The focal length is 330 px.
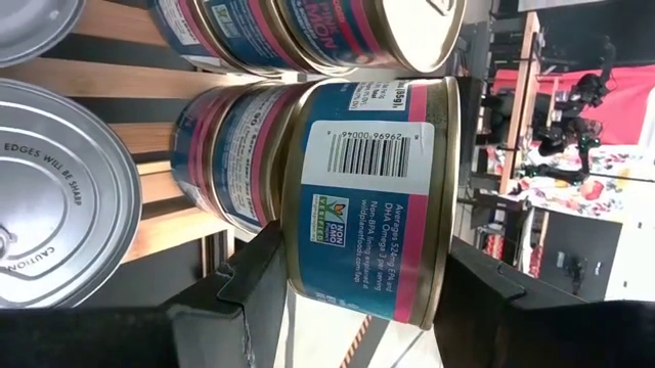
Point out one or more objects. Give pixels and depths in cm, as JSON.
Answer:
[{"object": "rims", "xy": [441, 255], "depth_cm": 8.0}]

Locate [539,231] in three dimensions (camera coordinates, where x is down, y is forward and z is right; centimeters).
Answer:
(38.6, 257.8, 167.3)

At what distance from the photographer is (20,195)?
111 millimetres

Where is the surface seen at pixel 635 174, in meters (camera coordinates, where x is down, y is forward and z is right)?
(-0.084, 3.613, 3.393)

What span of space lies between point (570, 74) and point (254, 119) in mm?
3725

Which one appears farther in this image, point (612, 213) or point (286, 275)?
point (612, 213)

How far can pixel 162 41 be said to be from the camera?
16.6 cm

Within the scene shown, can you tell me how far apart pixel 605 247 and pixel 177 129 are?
3015 mm

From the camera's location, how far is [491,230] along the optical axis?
11.146 feet

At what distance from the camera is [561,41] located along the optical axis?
278.6 cm

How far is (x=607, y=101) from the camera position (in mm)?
3536

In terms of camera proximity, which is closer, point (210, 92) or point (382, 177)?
point (382, 177)

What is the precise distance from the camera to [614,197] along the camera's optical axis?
146.70 inches

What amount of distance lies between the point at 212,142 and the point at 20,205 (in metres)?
0.071

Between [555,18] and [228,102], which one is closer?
[228,102]

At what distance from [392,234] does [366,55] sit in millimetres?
74

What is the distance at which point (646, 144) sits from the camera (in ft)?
11.610

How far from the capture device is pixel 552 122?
8.785 feet
